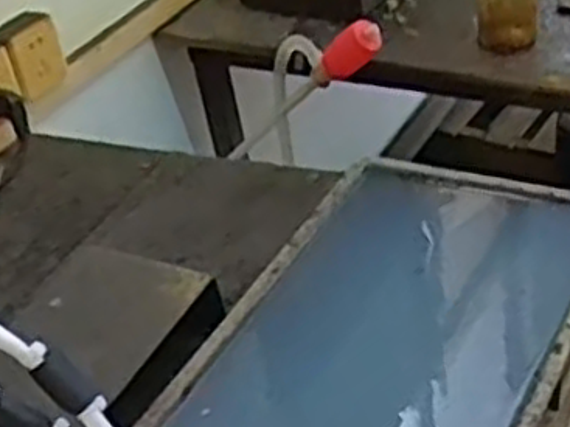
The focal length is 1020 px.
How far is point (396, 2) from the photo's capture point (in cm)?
158.0

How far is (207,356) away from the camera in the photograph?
86.3 cm

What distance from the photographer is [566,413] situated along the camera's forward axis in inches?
33.23

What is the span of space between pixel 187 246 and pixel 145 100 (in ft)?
1.78

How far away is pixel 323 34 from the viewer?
1.57 meters

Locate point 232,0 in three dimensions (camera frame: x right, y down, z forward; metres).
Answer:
(-0.081, -0.333, 1.642)

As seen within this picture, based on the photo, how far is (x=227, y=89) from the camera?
1.69 metres

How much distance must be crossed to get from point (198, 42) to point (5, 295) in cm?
63.2

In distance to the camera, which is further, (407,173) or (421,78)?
(421,78)

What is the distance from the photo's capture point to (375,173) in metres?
1.06

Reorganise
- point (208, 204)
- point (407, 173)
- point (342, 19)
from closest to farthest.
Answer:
point (407, 173) < point (208, 204) < point (342, 19)

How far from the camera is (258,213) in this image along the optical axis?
45.44 inches

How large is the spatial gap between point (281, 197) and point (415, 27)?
454 millimetres

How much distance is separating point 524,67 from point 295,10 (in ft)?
1.39

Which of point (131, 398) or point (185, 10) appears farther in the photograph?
point (185, 10)

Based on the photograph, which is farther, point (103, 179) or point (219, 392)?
point (103, 179)

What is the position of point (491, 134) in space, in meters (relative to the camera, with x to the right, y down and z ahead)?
(0.503, -0.194, 2.461)

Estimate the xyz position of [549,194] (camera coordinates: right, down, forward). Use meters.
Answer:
(0.256, -0.019, 0.974)

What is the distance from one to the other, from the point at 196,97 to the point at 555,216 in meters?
0.84

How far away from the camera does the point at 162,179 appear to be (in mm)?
1242

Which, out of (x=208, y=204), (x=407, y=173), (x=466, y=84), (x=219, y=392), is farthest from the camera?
(x=466, y=84)

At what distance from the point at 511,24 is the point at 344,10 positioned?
28.1 cm

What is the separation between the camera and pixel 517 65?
133.9 centimetres
